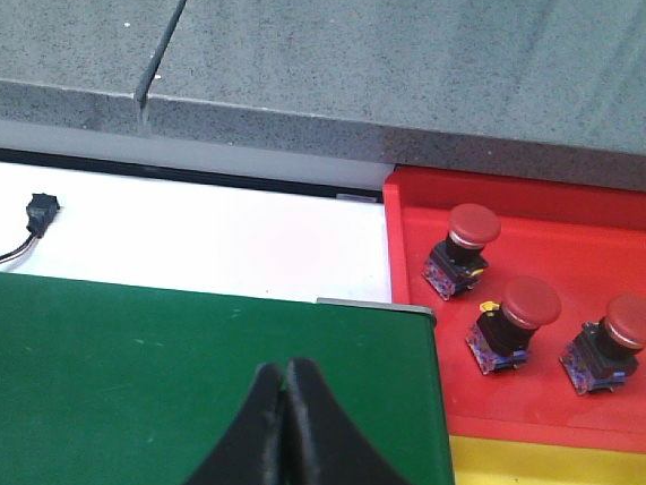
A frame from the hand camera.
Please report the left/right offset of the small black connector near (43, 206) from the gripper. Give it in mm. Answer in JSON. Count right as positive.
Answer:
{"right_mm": -205}
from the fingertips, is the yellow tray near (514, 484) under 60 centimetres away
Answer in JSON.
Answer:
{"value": true}
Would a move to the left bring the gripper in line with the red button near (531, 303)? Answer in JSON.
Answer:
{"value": false}
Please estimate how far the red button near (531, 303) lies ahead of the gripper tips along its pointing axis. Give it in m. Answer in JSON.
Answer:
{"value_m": 0.23}
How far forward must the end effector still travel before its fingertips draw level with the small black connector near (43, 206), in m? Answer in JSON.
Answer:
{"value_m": 0.37}
